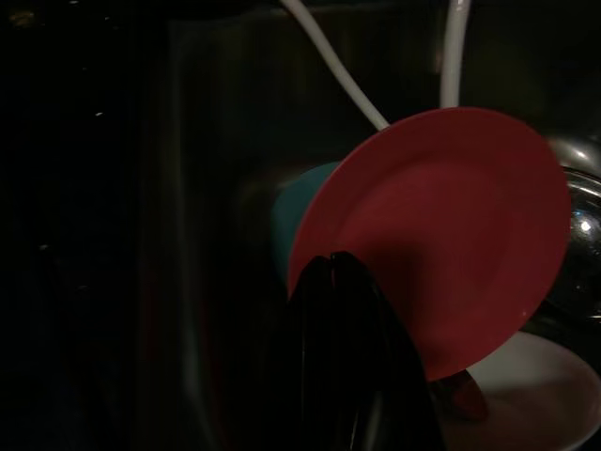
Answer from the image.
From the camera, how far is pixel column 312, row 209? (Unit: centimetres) 19.2
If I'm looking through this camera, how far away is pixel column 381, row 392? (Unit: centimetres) 6.6
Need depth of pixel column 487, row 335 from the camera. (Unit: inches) 10.4
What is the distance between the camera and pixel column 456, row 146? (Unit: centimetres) 21.4
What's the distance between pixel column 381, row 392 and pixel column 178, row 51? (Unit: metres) 0.251
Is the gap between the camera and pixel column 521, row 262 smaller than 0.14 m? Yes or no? No.
